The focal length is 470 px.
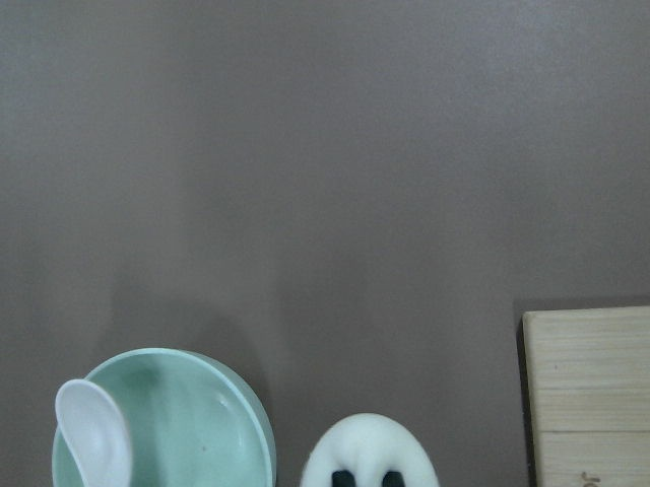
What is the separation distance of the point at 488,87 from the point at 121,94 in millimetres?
256

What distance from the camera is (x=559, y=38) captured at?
284 millimetres

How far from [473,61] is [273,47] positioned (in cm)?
13.3

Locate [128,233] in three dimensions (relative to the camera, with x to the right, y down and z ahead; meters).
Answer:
(-0.142, -0.006, 0.337)

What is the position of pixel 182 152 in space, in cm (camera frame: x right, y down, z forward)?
(-10.2, -6.3, 33.2)

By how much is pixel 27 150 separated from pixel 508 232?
1.158 ft

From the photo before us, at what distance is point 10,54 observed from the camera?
1.207 ft

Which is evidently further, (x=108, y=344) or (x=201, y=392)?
(x=108, y=344)

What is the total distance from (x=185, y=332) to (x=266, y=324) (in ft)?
0.194

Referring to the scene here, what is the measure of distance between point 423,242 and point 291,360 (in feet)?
0.375

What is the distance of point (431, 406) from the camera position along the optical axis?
0.287 metres

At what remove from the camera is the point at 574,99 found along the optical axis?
28.1 centimetres

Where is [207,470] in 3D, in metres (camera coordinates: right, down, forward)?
(-0.079, 0.152, 0.312)

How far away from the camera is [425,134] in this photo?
29.8 centimetres

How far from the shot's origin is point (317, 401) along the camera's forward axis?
0.993 feet

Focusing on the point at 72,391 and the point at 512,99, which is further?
the point at 512,99

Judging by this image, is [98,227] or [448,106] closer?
[448,106]

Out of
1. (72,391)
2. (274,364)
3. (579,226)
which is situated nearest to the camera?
(72,391)

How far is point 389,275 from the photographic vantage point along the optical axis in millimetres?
297

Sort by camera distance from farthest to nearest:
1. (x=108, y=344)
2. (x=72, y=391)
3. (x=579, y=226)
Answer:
1. (x=108, y=344)
2. (x=579, y=226)
3. (x=72, y=391)

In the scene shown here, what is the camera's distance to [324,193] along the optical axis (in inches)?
12.16

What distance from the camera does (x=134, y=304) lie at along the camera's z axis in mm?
333

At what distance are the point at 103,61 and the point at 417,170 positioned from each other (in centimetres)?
24.7
